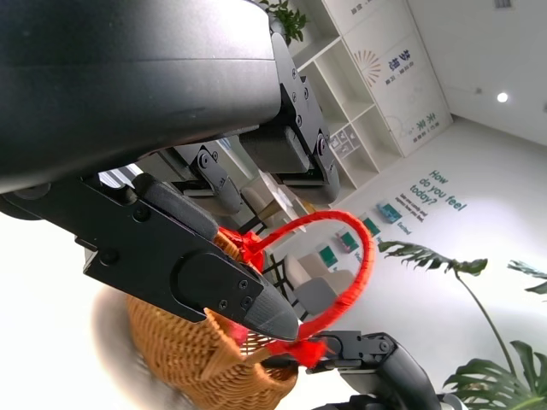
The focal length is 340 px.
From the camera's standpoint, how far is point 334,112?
12.686 feet

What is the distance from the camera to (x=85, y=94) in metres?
0.06

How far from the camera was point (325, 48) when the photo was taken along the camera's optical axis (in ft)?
11.31

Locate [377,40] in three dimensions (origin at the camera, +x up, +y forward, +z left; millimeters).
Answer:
(1659, 3390, -999)

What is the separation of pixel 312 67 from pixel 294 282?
88.52 inches

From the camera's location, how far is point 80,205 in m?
0.08

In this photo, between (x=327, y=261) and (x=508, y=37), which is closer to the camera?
(x=508, y=37)

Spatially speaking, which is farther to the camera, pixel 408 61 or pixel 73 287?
pixel 408 61

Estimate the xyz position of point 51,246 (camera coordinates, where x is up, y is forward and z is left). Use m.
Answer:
(-0.035, 0.283, 0.191)

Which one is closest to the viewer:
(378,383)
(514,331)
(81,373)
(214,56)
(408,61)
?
(214,56)

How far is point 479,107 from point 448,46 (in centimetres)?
68.9

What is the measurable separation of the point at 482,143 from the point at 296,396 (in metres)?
3.69

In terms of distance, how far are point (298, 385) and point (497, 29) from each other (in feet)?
10.07

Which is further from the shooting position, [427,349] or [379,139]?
[379,139]

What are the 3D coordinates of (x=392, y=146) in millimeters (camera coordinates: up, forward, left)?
(701, 4044, -1370)

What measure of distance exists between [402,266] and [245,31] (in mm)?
3275

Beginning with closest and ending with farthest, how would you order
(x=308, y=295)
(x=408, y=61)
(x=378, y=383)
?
(x=378, y=383), (x=308, y=295), (x=408, y=61)

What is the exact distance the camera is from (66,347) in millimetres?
234

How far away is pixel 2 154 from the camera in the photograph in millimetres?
52

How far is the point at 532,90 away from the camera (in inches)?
104.46

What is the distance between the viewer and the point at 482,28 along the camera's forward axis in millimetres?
2665

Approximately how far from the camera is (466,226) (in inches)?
117.03

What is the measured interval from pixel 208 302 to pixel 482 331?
9.497ft
